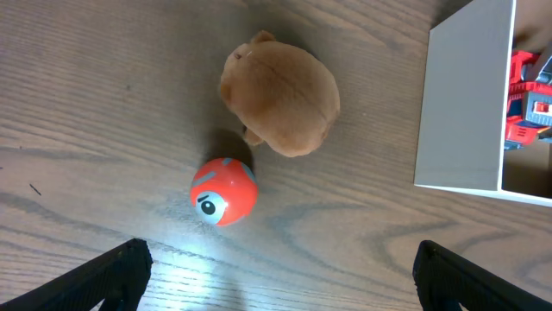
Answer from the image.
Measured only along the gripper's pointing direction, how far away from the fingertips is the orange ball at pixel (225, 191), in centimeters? About 11.7 centimeters, forward only.
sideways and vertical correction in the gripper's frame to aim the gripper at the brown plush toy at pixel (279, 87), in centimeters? Move 0.1 centimeters to the right and 2.4 centimeters up.
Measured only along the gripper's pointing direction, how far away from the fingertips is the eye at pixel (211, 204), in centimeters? About 11.2 centimeters, forward only.
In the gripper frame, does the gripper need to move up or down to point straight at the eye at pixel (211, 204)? In gripper coordinates, the vertical direction toward the eye at pixel (211, 204) is down.
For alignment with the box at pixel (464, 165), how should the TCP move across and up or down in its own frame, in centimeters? The in-plane displacement from the gripper axis to the box at pixel (464, 165) amounts to 16.5 centimeters to the right and 4.3 centimeters down.
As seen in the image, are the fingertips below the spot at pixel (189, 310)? No.
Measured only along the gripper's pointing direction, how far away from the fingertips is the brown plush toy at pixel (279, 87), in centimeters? About 14.5 centimeters, forward only.
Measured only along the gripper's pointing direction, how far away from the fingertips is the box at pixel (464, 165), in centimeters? About 14.7 centimeters, forward only.
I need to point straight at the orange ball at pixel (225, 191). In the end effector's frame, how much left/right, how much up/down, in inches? Aligning the claw with the orange ball at pixel (225, 191) in the end effector's frame takes 1.6 inches to the left and 2.0 inches down.
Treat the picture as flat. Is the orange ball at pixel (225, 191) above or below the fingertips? The orange ball at pixel (225, 191) appears above the fingertips in the picture.
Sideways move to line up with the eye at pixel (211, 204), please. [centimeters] 5.2 centimeters to the left.
